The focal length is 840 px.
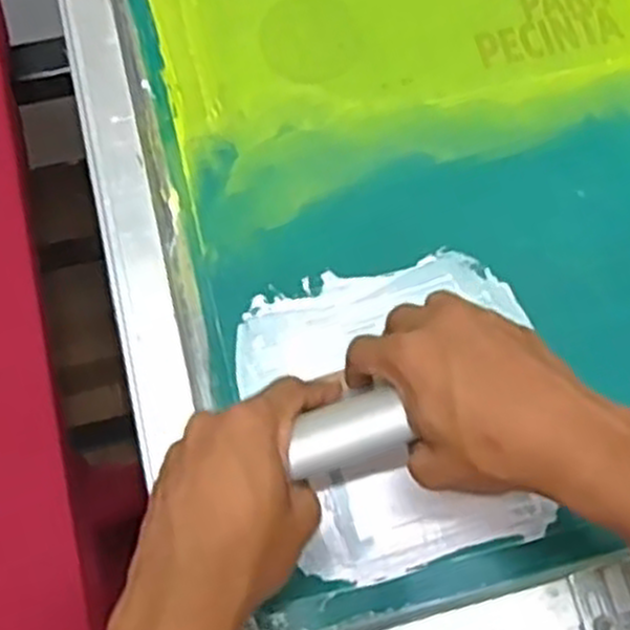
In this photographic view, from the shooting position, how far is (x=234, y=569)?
34.3 centimetres

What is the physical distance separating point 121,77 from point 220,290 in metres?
0.157

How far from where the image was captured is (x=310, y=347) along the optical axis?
0.525 metres

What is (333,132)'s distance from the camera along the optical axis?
0.561m

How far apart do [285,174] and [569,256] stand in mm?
195

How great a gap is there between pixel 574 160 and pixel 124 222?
29.8 centimetres

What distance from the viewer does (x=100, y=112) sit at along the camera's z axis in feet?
1.787

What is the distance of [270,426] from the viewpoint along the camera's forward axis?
37.9 cm

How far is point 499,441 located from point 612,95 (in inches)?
12.58

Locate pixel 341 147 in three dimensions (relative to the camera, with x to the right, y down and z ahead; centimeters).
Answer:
(1.8, -11.3, 55.7)

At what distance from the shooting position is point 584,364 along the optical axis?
0.527m

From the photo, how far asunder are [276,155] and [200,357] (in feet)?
0.478

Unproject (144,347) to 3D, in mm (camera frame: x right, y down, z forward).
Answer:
(-100, 18, 501)

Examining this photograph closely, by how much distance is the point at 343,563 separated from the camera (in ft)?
1.602

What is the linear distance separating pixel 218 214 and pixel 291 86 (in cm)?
10.5

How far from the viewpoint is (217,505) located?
352mm

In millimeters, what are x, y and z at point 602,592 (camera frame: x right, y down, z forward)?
(157, 150, 456)

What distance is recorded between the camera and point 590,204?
549 mm
